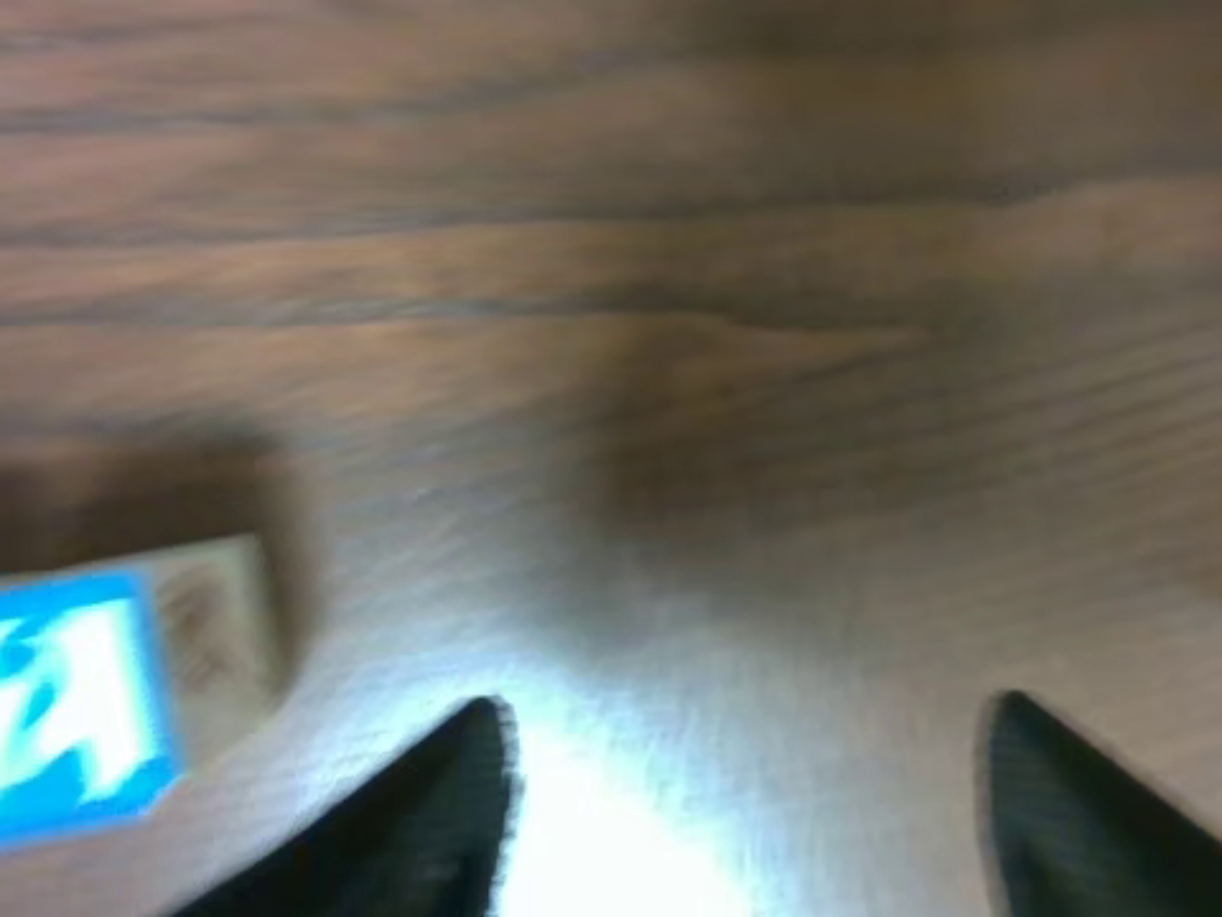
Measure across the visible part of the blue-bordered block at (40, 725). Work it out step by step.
Physical size ≈ 3.1 cm
Endpoints: (13, 589), (62, 834)
Size in pixels = √((62 - 13)² + (834 - 589)²) = 250 px
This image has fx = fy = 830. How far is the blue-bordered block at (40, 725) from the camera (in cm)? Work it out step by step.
Depth = focal length × physical size / size in pixels = 830 × 3.1 / 250 = 10.3 cm
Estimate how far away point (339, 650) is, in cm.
13.5
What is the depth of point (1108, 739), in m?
0.14
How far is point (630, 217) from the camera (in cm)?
13.6
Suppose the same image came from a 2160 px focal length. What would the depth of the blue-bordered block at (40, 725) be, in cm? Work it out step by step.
Depth = focal length × physical size / size in pixels = 2160 × 3.1 / 250 = 26.8 cm
